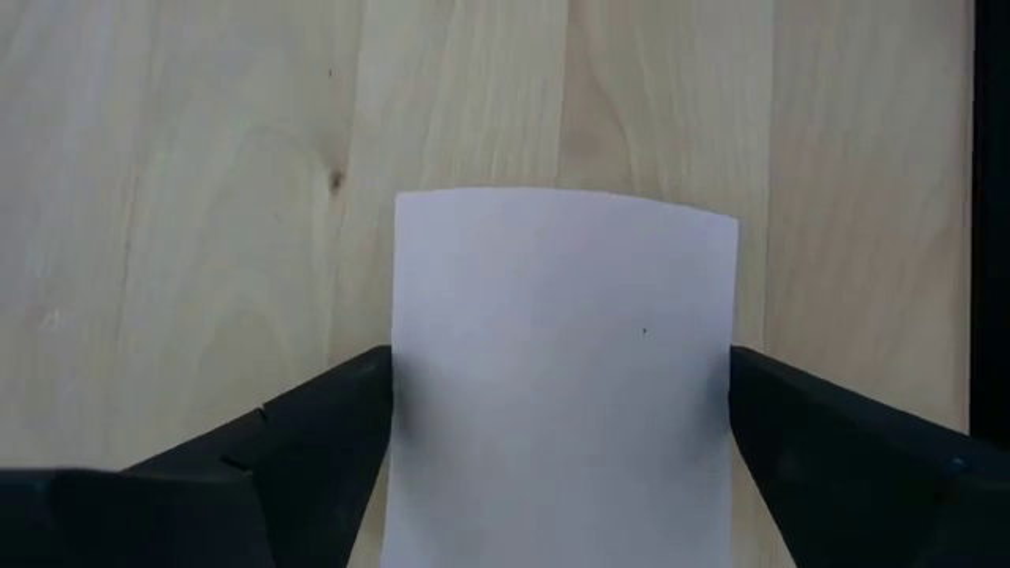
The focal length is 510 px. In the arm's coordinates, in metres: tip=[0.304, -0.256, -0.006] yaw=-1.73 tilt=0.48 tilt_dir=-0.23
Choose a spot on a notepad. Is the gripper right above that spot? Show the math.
Notepad: pixel (564, 300)
Where the gripper would land: (556, 378)
Gap right in the picture ≈ 0.000 m
Gap up in the picture ≈ 0.015 m
Picture right, in the arm's axes = (cos(yaw), sin(yaw)) = (cos(-1.73), sin(-1.73)) = (-0.159, -0.987)
Picture up, in the arm's axes = (-sin(yaw), cos(yaw)) = (0.987, -0.159)
Move = gap right · picture right + gap up · picture up = 0.000 · (-0.159, -0.987) + 0.015 · (0.987, -0.159) = (0.015, -0.002) m
Goal = tip + move = (0.304, -0.256) + (0.015, -0.002) = (0.319, -0.258) m
Length of the move = √(0.015² + (-0.002)²) = 0.015 m
Lined up (within 0.02 m)? 0.015 < 0.02, so yes
